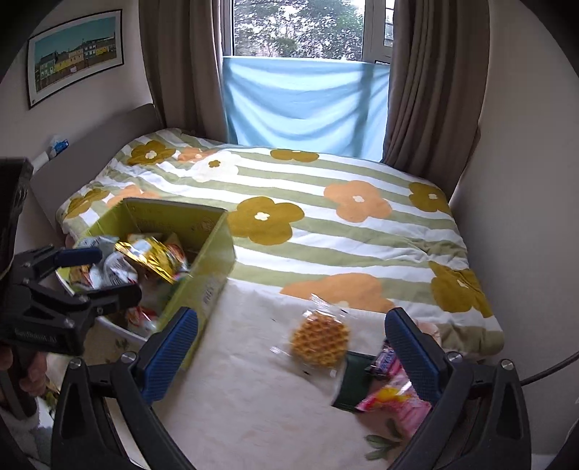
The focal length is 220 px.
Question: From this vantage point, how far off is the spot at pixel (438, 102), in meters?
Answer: The camera is 0.804m from the spot at pixel (438, 102).

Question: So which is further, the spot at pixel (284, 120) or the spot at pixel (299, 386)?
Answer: The spot at pixel (284, 120) is deeper.

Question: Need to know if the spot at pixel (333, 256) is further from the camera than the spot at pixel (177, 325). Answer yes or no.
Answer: Yes

